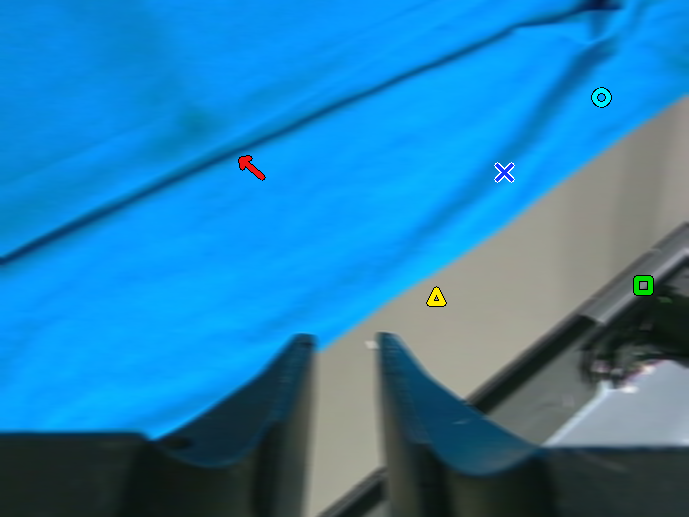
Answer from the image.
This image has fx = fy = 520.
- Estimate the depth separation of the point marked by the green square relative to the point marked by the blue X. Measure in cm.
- by 19.0 cm
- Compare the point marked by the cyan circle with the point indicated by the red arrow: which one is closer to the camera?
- Closer: the point indicated by the red arrow
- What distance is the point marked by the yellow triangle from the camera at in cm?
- It's 32.7 cm away.
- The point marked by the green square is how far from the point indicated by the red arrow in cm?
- Looks like 43.3 cm.
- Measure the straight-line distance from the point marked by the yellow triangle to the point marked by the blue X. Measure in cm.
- Just about 8.5 cm.
